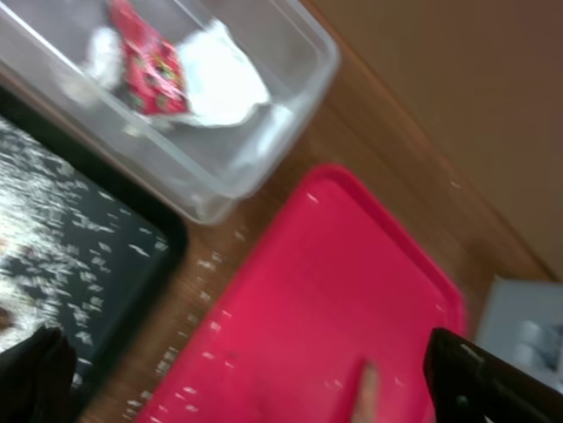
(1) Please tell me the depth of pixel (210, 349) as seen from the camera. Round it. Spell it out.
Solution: thirty-four centimetres
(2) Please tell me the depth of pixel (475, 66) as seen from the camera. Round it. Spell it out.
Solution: forty-five centimetres
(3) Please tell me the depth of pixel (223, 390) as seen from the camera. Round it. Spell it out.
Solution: thirty-four centimetres
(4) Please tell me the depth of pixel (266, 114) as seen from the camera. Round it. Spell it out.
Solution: forty centimetres
